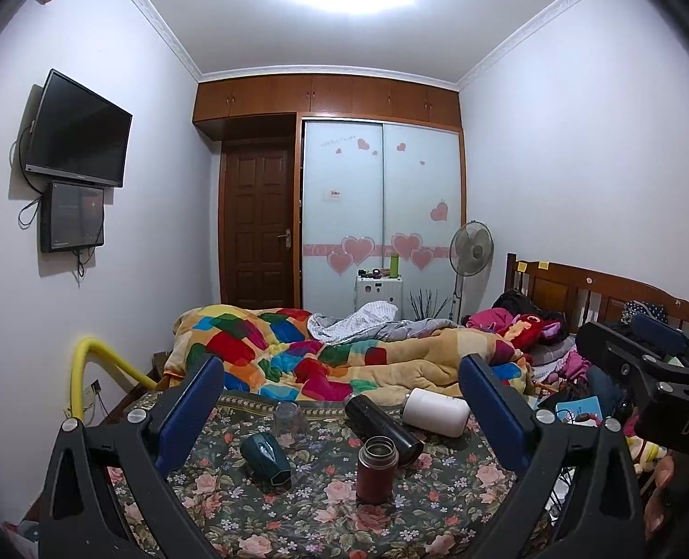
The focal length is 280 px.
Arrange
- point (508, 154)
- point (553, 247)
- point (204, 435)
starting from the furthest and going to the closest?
point (508, 154), point (553, 247), point (204, 435)

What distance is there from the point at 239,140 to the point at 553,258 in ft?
10.109

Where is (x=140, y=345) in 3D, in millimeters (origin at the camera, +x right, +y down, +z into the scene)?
(-1307, 425, 1415)

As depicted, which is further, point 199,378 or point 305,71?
point 305,71

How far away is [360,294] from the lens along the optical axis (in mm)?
2115

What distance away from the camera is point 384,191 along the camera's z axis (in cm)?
232.2

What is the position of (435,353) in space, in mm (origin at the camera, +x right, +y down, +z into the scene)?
(315, 257, 918)

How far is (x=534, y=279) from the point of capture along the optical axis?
142.8 centimetres

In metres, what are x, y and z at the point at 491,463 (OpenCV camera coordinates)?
(0.279, 0.350, 0.394)

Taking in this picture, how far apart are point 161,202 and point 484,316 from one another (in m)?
2.344

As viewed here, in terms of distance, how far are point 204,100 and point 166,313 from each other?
193.9 cm

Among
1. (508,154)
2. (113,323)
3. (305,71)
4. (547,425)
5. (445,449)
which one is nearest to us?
(547,425)

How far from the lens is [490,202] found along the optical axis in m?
1.986

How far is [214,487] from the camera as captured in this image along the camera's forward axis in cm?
34.9

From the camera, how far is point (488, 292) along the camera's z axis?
6.803ft

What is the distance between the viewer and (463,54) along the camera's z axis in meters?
1.565

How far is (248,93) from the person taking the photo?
2024 mm

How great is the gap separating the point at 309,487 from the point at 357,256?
2097 millimetres

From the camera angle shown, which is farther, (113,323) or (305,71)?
(305,71)

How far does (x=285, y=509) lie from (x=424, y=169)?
2536 millimetres

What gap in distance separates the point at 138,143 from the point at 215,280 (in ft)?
6.095

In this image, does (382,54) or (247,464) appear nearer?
(247,464)

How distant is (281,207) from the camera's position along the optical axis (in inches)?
111.23
